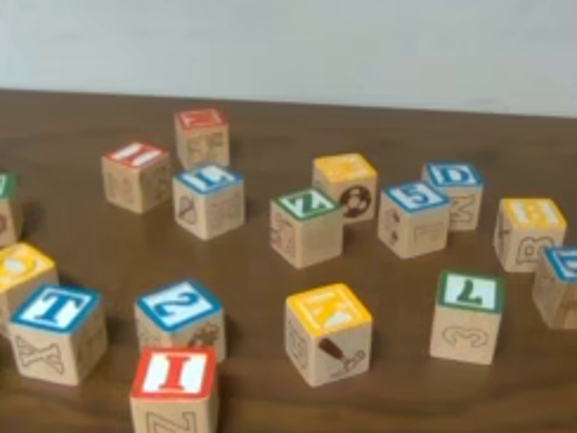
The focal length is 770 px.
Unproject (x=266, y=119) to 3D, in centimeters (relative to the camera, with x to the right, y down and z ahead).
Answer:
(-1.6, -7.2, 58.3)

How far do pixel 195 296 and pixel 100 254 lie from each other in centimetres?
10.6

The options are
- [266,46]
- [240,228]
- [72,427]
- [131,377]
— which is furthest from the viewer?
[266,46]

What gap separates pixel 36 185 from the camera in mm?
492

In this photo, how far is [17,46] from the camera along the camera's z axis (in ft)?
2.00

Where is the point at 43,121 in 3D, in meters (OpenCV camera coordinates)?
(-0.177, -0.068, 0.573)

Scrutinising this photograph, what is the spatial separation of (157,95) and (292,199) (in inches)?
9.53

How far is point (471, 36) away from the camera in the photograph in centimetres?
57.4

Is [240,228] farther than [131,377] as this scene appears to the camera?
Yes

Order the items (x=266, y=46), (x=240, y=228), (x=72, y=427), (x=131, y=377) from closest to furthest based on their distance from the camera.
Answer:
(x=72, y=427), (x=131, y=377), (x=240, y=228), (x=266, y=46)

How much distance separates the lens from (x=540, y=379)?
339mm

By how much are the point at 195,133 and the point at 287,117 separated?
0.11 m

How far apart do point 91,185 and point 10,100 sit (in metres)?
0.16

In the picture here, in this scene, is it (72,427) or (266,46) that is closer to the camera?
(72,427)

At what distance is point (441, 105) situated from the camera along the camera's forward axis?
602mm

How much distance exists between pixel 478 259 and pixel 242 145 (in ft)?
0.65

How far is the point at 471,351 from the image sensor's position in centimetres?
34.6

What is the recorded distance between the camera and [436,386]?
336 millimetres

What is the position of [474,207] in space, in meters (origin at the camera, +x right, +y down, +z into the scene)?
(0.108, -0.005, 0.439)

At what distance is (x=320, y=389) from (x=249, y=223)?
0.14 metres

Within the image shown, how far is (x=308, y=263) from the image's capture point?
1.364 feet

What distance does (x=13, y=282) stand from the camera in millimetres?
351

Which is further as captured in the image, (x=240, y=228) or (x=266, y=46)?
(x=266, y=46)
